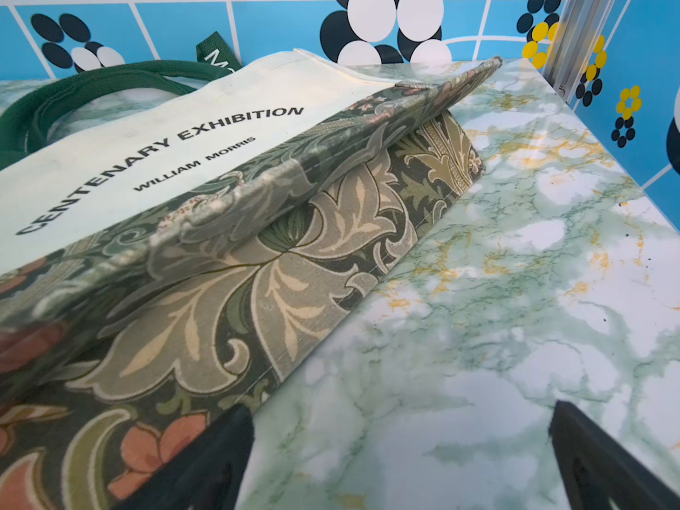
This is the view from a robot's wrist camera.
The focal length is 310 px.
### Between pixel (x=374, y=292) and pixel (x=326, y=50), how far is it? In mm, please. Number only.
320

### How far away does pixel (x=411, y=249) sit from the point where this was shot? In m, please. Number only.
0.219

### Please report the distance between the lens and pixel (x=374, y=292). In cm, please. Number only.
20.2

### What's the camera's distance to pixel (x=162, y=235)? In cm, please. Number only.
11.8

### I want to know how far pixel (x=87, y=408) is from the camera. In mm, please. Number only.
132

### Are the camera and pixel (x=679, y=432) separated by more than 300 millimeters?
no

